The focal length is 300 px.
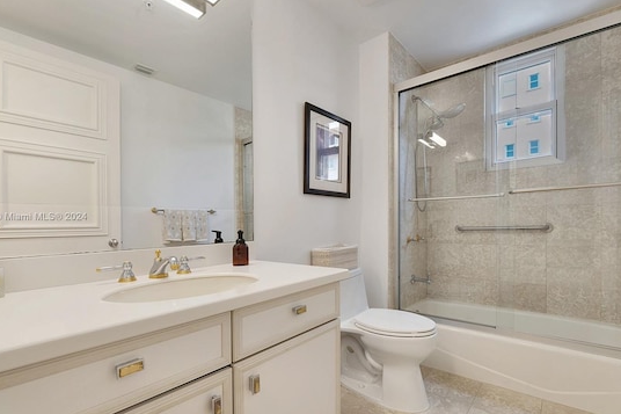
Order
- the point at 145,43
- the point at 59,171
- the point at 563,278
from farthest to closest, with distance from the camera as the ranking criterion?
1. the point at 563,278
2. the point at 145,43
3. the point at 59,171

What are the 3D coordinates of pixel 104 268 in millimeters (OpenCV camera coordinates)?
(-706, 212, 1033)

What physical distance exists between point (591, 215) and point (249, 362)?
2.46 metres

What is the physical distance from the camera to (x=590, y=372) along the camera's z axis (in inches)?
60.6

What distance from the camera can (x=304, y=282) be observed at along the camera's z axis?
987 millimetres

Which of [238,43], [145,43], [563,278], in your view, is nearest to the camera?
[145,43]

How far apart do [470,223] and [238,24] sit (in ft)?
7.21

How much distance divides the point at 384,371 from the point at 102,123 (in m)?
1.74

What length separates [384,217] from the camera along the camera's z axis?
228 centimetres

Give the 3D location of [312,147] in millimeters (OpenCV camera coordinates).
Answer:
(10, -363, 1899)

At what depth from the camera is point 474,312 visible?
2.24 m

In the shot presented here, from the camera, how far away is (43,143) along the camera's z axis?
3.10 ft

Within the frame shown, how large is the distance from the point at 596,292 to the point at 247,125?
2.53 metres

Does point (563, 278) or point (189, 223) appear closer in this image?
point (189, 223)

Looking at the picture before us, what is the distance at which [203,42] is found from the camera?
1424 mm

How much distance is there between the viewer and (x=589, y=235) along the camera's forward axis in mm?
2098

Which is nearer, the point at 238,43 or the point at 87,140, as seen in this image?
the point at 87,140

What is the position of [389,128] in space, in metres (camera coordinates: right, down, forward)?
(0.60, -0.59, 2.32)

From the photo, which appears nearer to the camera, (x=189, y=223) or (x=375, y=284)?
(x=189, y=223)

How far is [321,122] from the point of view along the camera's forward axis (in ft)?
6.53

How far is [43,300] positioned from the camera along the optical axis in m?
0.76

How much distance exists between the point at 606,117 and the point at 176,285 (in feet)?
8.99

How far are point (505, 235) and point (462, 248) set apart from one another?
0.34 m
